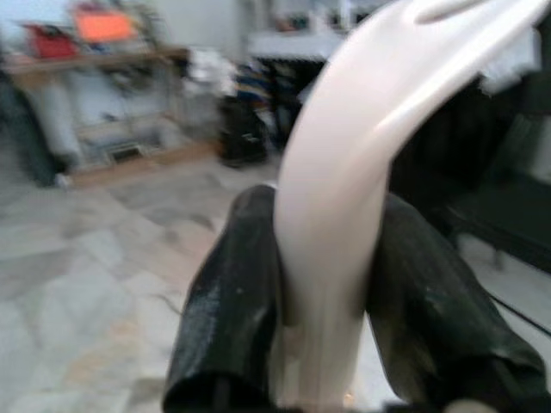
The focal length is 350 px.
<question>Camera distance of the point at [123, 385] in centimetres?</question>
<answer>About 88.3 centimetres</answer>
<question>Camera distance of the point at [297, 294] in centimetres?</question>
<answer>About 7.1 centimetres</answer>
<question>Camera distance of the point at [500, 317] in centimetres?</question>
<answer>About 8.0 centimetres</answer>
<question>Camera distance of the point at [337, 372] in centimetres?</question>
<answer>About 9.0 centimetres</answer>
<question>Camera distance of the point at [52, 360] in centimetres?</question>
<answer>About 95.5 centimetres</answer>
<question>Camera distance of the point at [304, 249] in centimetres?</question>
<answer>About 6.4 centimetres</answer>
